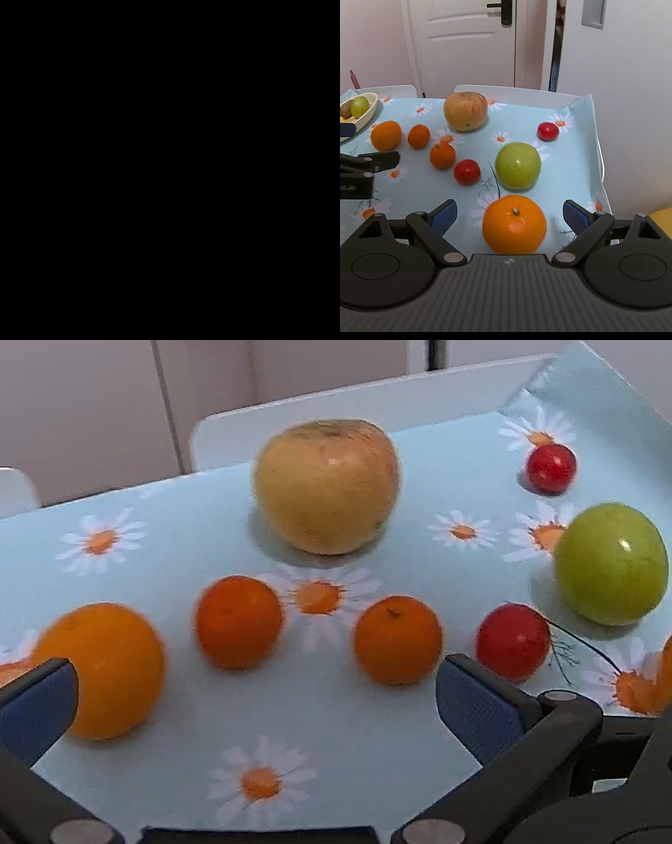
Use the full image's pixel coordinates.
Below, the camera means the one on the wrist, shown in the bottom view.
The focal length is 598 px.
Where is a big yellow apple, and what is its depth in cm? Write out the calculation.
Pixel: (325, 486)
Edges: (254, 491), (400, 485)
Apparent span = √((400 − 254)² + (491 − 485)²) = 146 px
Physical span ≈ 7.1 cm
Distance from the camera = focal length × physical span ÷ apparent span = 598 × 7.1 ÷ 146 = 29.1 cm
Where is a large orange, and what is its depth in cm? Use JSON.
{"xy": [115, 669], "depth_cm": 21.6}
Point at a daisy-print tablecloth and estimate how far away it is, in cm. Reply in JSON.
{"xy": [346, 758], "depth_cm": 21.5}
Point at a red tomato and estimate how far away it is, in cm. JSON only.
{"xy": [510, 641], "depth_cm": 21.9}
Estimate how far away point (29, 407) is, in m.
1.214
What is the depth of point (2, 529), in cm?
35.7
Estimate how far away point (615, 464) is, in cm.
32.7
